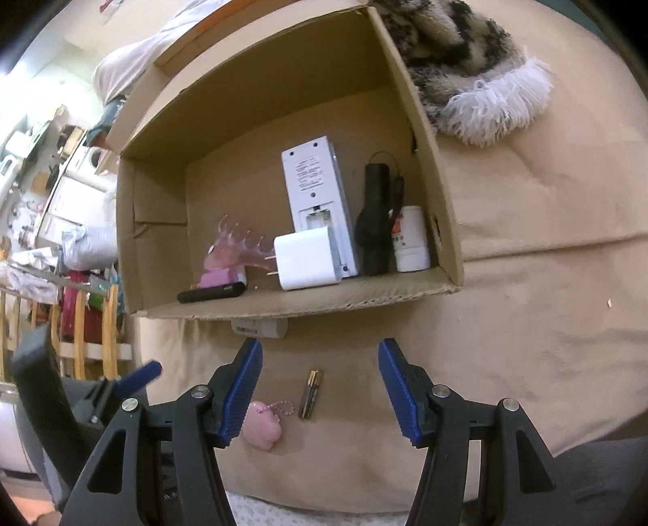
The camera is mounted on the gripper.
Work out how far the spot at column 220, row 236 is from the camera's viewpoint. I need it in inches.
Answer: 9 inches
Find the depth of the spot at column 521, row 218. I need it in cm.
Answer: 15 centimeters
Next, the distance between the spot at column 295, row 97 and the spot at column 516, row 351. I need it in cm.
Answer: 28 centimeters
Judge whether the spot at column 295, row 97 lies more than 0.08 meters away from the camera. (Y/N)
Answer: Y
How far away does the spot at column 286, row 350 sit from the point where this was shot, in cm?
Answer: 21 centimeters
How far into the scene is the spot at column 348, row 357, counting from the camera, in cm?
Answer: 19 centimeters
